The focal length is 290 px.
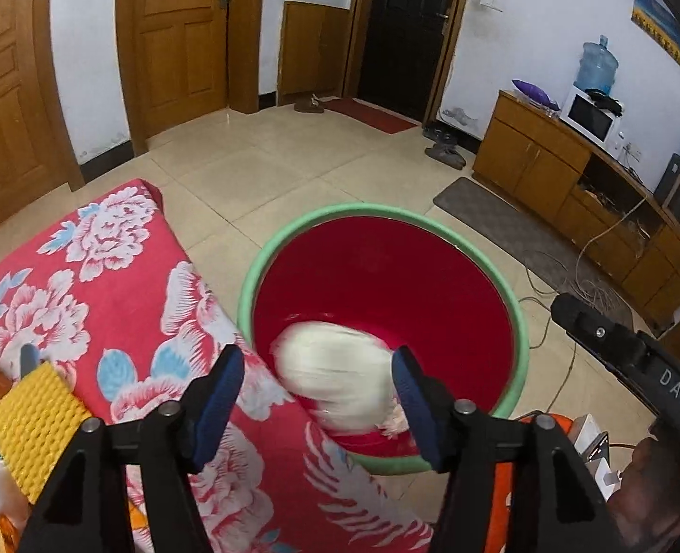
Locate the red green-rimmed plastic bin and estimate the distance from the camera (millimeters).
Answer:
(515, 322), 219 millimeters

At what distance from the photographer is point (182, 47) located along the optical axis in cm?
126.3

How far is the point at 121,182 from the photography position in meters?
1.153

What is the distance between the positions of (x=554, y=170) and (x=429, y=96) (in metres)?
1.204

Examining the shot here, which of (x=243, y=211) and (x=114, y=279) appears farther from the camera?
(x=243, y=211)

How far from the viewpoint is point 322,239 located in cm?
29.3

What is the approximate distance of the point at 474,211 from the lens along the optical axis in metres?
1.330

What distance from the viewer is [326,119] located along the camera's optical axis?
1.872 m

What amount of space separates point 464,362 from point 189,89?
7.273 ft

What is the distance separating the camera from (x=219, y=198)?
113.6 cm

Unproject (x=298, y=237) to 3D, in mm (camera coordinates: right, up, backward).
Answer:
(-38, 37, -271)

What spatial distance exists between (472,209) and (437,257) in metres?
1.222

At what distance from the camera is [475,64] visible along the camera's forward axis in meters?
1.492

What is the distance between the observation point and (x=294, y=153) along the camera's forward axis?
146.5 centimetres

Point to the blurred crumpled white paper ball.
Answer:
(337, 381)

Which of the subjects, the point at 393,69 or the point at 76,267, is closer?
the point at 76,267

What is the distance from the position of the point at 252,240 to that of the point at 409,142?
136.4cm

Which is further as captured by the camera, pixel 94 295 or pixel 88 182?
pixel 88 182

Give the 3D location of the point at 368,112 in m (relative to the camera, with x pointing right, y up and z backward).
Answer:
(0.250, 1.348, -2.128)
